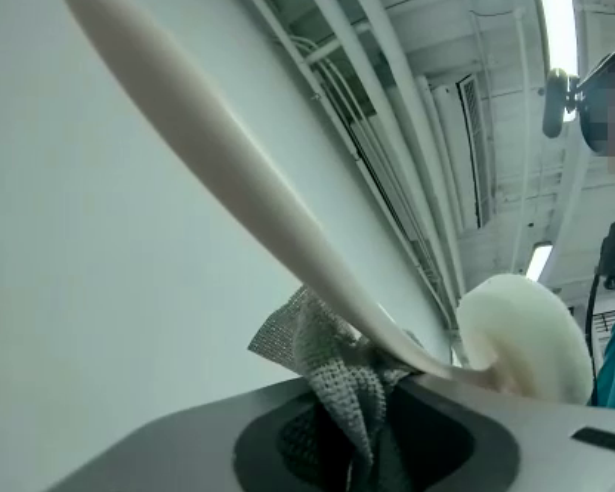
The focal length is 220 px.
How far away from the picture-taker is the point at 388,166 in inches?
57.01

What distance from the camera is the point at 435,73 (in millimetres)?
1083

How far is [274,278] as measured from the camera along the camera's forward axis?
2.529ft

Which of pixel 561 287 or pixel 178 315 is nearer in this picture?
pixel 178 315

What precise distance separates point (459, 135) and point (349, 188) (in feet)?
2.64

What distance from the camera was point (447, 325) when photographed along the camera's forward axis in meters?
3.38

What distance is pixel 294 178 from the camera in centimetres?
96.3

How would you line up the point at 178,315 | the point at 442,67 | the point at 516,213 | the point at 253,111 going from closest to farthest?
1. the point at 178,315
2. the point at 253,111
3. the point at 442,67
4. the point at 516,213

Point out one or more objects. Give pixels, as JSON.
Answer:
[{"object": "cloth", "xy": [336, 381]}]

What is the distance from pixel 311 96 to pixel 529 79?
1457 millimetres

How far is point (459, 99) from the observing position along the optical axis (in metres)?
0.97

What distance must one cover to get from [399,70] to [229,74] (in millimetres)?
790

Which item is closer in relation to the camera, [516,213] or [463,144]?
[463,144]

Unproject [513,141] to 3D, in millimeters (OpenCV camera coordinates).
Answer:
(1510, -860, 1157)

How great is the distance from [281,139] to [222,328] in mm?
764

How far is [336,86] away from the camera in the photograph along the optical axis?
1143 millimetres

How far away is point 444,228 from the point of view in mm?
1627

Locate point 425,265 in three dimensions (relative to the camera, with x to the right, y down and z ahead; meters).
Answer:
(1.290, 0.208, 2.222)
